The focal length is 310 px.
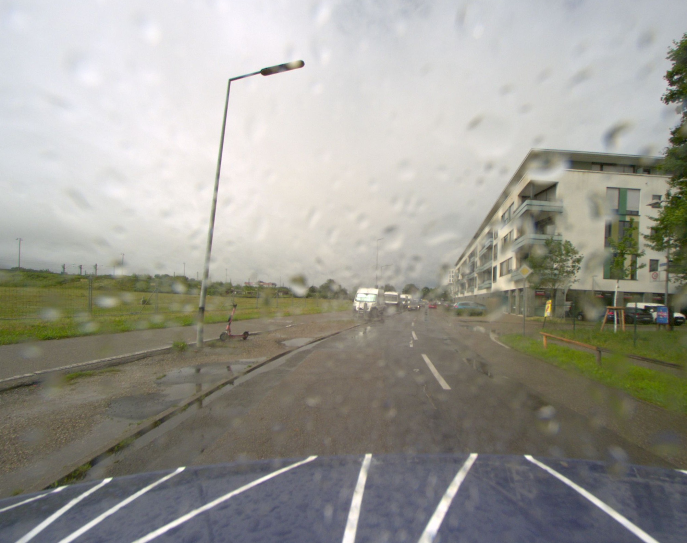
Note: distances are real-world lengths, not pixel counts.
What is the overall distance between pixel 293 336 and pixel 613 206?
37875mm

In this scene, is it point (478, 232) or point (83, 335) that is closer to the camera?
point (83, 335)

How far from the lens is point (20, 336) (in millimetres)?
8815

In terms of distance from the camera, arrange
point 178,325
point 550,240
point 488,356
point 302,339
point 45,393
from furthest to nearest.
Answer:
point 550,240 → point 178,325 → point 302,339 → point 488,356 → point 45,393

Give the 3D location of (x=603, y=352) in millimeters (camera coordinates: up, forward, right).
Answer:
(-2718, 9553, 8722)

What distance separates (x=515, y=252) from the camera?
36.8 meters

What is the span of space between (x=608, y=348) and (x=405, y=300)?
154ft

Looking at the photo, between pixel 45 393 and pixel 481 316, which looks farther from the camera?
pixel 481 316

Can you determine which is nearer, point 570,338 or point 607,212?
point 570,338

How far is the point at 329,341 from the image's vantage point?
1191 centimetres

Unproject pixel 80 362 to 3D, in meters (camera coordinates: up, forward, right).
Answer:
(-1.92, 6.85, -5.43)

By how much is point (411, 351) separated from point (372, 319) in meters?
14.4

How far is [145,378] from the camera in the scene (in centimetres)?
626

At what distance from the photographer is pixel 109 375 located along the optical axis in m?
6.22

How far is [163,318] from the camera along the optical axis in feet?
51.9

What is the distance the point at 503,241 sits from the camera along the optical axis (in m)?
44.6

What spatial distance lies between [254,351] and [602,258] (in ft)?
124

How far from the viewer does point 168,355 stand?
8018 millimetres

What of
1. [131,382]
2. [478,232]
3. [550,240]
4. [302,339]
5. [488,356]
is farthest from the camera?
[478,232]

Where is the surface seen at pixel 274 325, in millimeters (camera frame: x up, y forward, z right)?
(-2736, 15561, -3311)

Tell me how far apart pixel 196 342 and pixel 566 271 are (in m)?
28.9

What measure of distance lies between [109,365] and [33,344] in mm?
2970

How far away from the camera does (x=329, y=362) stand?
315 inches
